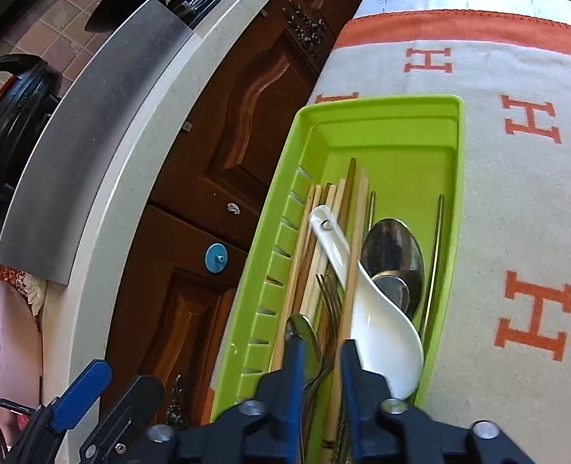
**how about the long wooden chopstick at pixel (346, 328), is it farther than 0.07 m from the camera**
yep

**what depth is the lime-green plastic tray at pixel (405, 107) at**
0.174 m.

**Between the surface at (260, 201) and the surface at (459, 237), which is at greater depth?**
Looks like the surface at (260, 201).

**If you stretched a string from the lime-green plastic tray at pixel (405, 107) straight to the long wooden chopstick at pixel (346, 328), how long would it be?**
It comes to 0.144 m.

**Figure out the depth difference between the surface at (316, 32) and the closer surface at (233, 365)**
The surface at (316, 32) is 0.318 m farther back.

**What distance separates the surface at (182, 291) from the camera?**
It's about 0.338 m away.

